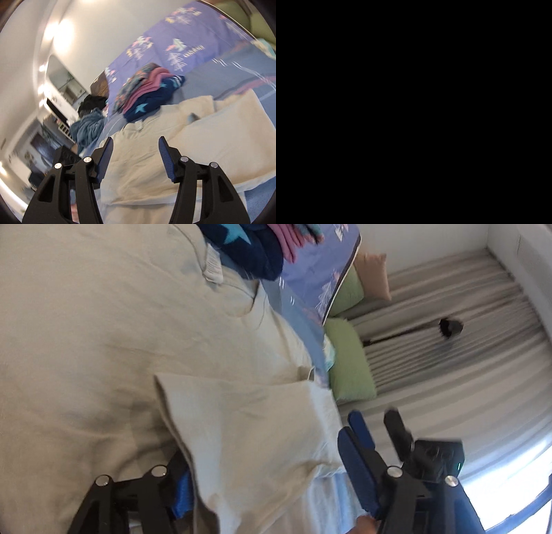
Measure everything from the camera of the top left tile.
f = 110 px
Question: Tell me how far into the scene the garment at 147,95 sits, measured from the camera.
a. 12 centimetres
b. 7 centimetres
c. 34 centimetres
d. 20 centimetres
Answer: c

Question: Can you tell how far the blue quilted jacket at 90,127 is from the camera?
a. 391 centimetres
b. 189 centimetres
c. 807 centimetres
d. 92 centimetres
Answer: d

Question: How far into the scene is the spot at pixel 219,142, counting from the camera?
a. 2 centimetres
b. 7 centimetres
c. 12 centimetres
d. 4 centimetres
Answer: c

Question: Answer this for the image: the spot at pixel 67,41 closer to the camera than the purple patterned cover at 172,43?
a. Yes
b. No
Answer: b

Question: How big is the depth gap between the spot at pixel 134,29 and the spot at pixel 156,89?
a. 91 centimetres
b. 64 centimetres
Answer: b

